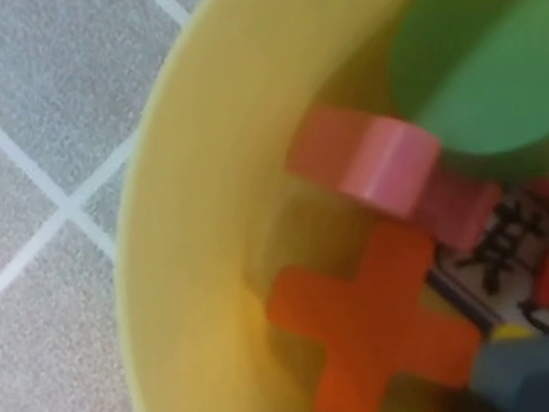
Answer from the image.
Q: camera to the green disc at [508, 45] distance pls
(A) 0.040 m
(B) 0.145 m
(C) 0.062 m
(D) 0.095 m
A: (B)
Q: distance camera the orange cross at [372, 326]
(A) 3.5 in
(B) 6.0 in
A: (B)
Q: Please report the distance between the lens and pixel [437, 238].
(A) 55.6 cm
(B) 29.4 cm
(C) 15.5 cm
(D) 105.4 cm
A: (C)
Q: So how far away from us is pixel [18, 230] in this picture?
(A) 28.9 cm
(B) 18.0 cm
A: (B)
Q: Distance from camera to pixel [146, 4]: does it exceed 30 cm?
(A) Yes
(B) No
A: (B)
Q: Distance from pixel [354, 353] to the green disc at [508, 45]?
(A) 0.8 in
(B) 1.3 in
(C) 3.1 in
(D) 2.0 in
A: (D)
